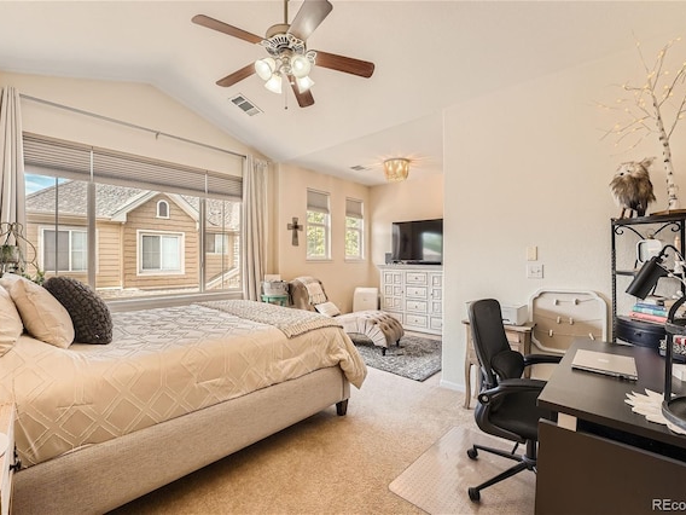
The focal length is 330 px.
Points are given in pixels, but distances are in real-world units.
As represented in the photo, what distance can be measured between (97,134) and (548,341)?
479cm

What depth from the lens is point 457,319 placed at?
3.13m

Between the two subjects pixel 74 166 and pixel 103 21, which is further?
pixel 74 166

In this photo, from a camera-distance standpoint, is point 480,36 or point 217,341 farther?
point 480,36

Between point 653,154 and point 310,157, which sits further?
point 310,157

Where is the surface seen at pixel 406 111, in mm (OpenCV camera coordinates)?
(649, -1489, 3384)

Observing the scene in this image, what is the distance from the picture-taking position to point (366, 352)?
14.0ft

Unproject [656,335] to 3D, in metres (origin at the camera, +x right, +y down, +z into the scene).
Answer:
(1.70, 0.42, 1.79)

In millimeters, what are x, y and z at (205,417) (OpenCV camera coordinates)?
(-726, 848, 1758)

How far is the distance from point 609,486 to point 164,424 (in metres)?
1.79

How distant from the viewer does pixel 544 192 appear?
8.84ft

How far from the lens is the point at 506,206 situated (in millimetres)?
2885

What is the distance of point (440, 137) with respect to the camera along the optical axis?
3.96 m

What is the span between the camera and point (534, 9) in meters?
2.19

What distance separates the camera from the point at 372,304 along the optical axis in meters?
5.90

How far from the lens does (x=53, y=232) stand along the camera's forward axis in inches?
132

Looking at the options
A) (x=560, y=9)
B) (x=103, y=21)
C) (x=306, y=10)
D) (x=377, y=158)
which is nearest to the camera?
(x=306, y=10)

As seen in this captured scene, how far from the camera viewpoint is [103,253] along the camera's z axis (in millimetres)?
3663

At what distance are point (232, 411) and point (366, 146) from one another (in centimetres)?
353

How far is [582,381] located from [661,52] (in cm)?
238

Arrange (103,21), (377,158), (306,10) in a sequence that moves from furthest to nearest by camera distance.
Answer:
(377,158), (103,21), (306,10)

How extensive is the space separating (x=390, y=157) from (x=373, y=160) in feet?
0.95

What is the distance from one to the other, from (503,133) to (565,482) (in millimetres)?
2660
